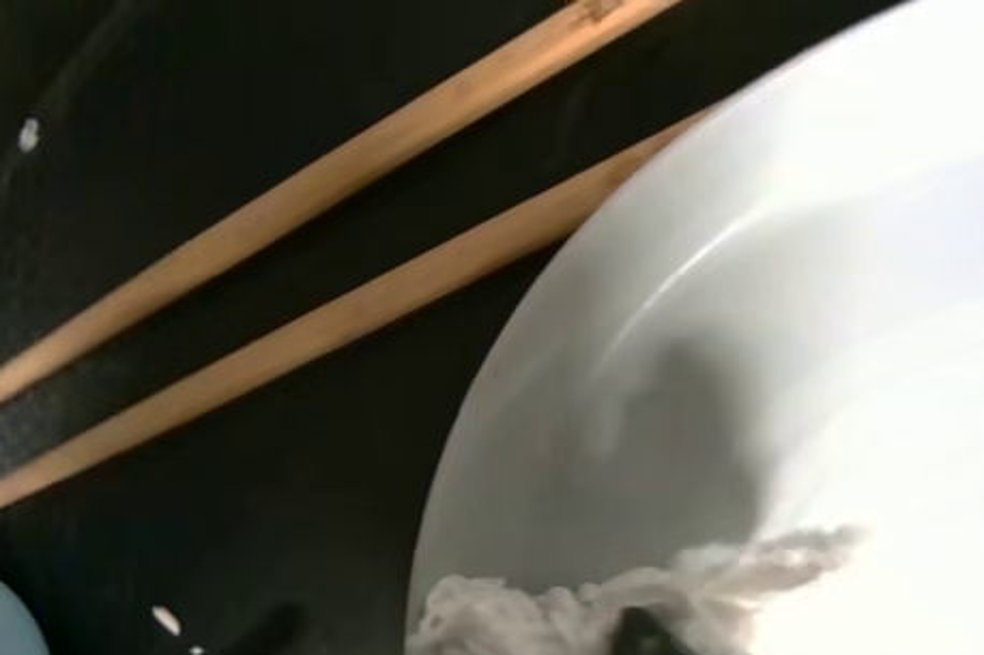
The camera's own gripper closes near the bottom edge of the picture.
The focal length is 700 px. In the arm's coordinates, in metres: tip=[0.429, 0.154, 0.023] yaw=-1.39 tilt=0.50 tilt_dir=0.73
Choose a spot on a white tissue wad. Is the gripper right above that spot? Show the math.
White tissue wad: at (518, 647)
Spot straight below the gripper: (456, 640)
Gap right in the picture ≈ 0.009 m
Gap up in the picture ≈ 0.001 m
Picture right, in the arm's axes = (cos(yaw), sin(yaw)) = (cos(-1.39), sin(-1.39)) = (0.180, -0.984)
Picture up, in the arm's axes = (-sin(yaw), cos(yaw)) = (0.984, 0.180)
Move = gap right × picture right + gap up × picture up = 0.009 × (0.180, -0.984) + 0.001 × (0.984, 0.180) = (0.003, -0.009) m
Goal = tip + move = (0.429, 0.154) + (0.003, -0.009) = (0.432, 0.145) m
Distance to move = √(0.003² + (-0.009)²) = 0.009 m
Lined up (within 0.02 m)? 0.009 < 0.02, so yes
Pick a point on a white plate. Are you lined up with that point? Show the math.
White plate: at (894, 387)
Spot straight below the gripper: (456, 640)
Gap right in the picture ≈ 0.057 m
Gap up in the picture ≈ 0.034 m
Picture right, in the arm's axes = (cos(yaw), sin(yaw)) = (cos(-1.39), sin(-1.39)) = (0.180, -0.984)
Picture up, in the arm's axes = (-sin(yaw), cos(yaw)) = (0.984, 0.180)
Move = gap right × picture right + gap up × picture up = 0.057 × (0.180, -0.984) + 0.034 × (0.984, 0.180) = (0.044, -0.050) m
Goal = tip + move = (0.429, 0.154) + (0.044, -0.050) = (0.473, 0.104) m
Distance to move = √(0.044² + (-0.050)²) = 0.067 m
Lined up (within 0.02 m)? 0.067 ≥ 0.02, so no
